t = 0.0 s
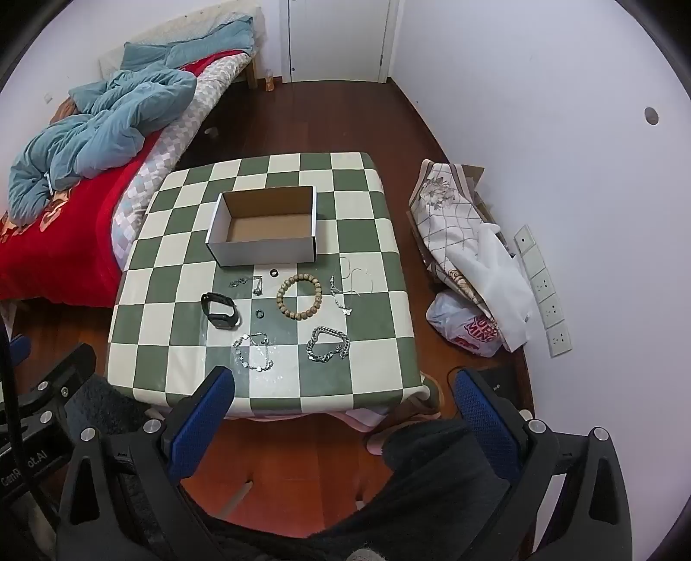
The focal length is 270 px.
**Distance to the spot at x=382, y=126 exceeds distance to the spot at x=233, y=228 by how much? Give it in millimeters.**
983mm

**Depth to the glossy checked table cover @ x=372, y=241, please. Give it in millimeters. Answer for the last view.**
487mm

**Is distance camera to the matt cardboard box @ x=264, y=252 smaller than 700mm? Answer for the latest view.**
yep

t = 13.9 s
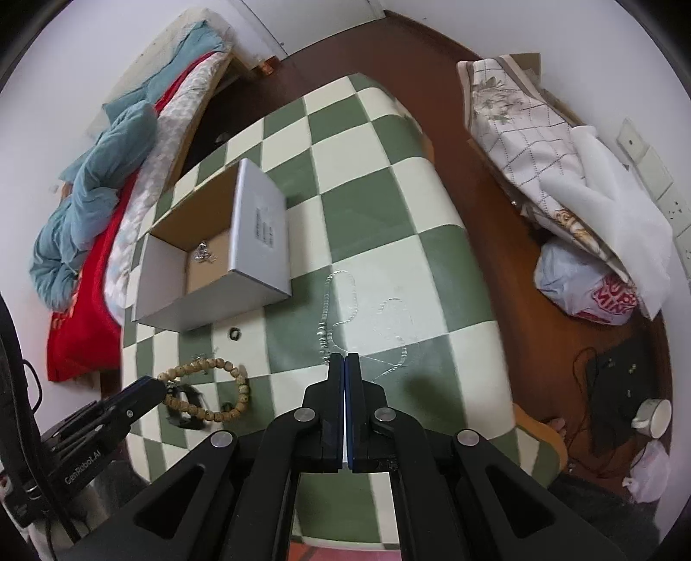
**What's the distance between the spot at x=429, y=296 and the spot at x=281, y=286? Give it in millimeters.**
120mm

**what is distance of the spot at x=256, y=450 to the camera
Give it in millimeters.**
66mm

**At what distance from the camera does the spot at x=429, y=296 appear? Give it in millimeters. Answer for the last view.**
185mm

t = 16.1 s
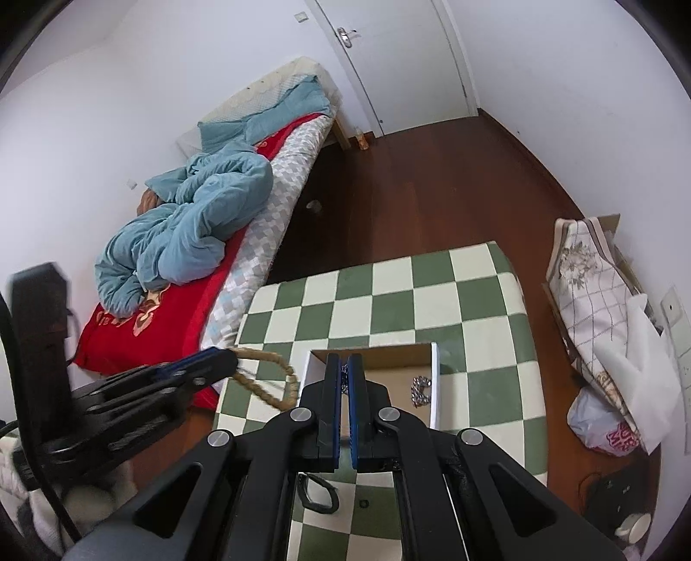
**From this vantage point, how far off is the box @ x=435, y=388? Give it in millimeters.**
276mm

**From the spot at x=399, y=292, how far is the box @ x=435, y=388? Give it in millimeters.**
217mm

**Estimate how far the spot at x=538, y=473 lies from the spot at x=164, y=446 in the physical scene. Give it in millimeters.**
1529mm

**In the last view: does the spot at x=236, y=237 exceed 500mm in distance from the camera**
yep

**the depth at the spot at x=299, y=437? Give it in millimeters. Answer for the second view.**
71mm

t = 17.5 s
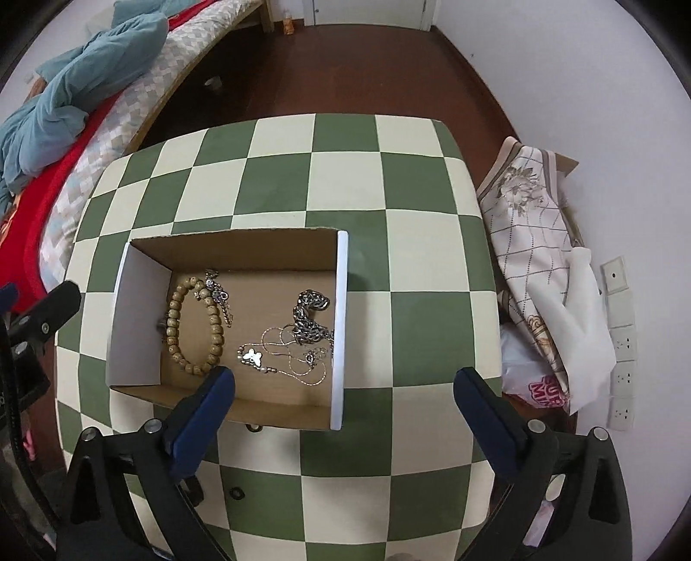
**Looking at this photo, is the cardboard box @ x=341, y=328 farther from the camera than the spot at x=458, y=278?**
nope

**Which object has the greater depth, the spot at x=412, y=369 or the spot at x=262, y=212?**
the spot at x=262, y=212

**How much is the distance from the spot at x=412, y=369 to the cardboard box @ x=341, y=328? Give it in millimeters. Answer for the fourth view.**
96mm

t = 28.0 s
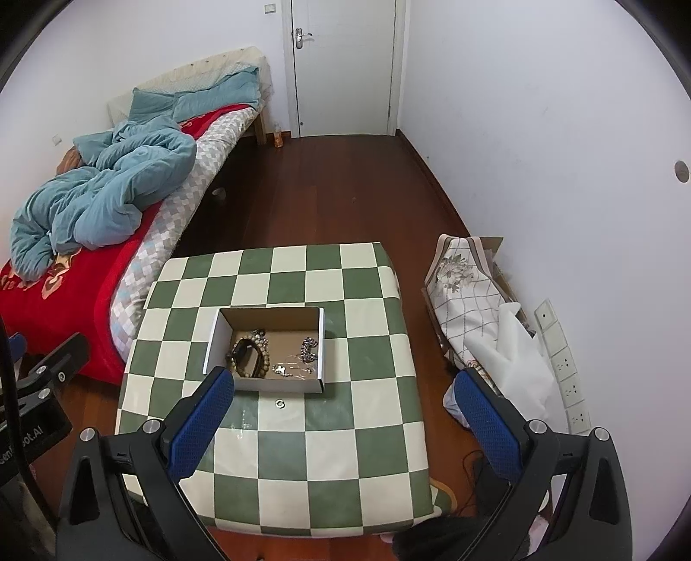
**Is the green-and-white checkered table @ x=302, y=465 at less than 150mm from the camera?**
nope

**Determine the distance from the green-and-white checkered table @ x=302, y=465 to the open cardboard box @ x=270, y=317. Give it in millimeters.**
247mm

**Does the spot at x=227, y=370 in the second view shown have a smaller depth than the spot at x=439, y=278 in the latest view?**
yep

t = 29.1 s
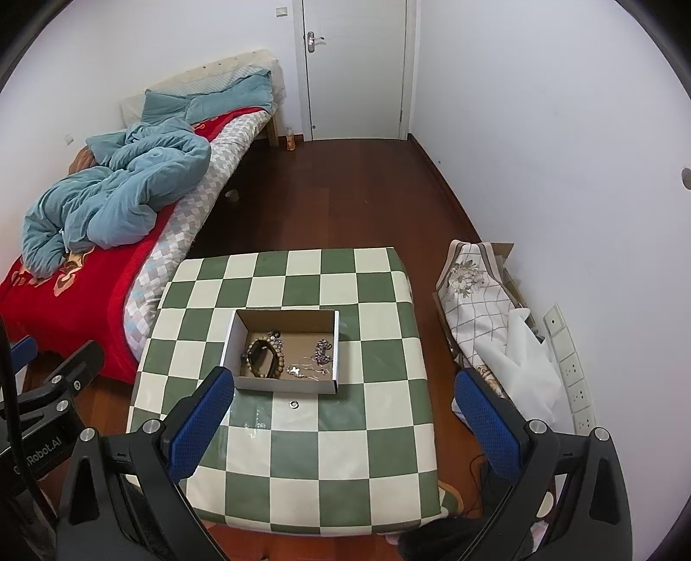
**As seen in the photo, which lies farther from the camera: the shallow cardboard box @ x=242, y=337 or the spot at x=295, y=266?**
the spot at x=295, y=266

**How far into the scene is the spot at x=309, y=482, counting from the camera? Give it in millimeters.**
327mm

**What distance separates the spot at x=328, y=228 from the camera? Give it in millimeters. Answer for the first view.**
495mm

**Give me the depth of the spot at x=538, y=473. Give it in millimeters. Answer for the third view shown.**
206mm

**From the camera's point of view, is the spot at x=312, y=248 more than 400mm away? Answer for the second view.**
nope

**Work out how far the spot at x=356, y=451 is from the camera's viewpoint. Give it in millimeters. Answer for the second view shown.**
67mm

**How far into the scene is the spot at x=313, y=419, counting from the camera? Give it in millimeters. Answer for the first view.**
736mm

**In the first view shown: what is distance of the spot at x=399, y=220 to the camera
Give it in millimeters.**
1102mm

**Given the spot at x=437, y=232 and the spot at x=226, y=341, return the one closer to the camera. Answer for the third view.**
the spot at x=226, y=341

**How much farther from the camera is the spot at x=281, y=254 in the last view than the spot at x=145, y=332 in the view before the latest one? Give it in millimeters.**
153mm

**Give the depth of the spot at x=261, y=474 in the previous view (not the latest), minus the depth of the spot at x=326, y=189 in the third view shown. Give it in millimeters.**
-1429mm

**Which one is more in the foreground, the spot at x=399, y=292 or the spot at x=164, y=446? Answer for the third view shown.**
the spot at x=399, y=292

